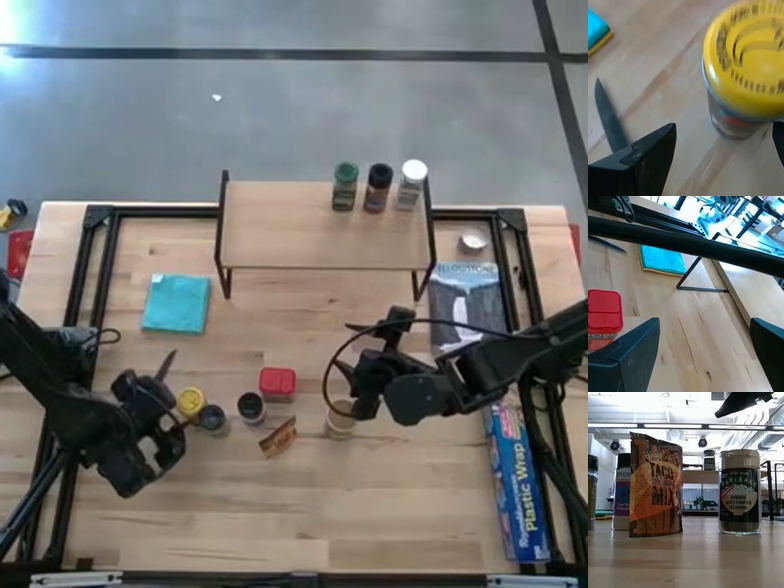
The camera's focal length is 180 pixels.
Prompt: I want to know how far the jar @ [767, 60] is from the camera. Answer in centimeters.
Response: 7.0 centimetres

Prompt: vertical gripper-frame offset to the jar @ [767, 60] (centimeters)?
Response: 4.6 centimetres up

Prompt: Figure out whether the jar @ [767, 60] lies left or right of the hand.
Response: right

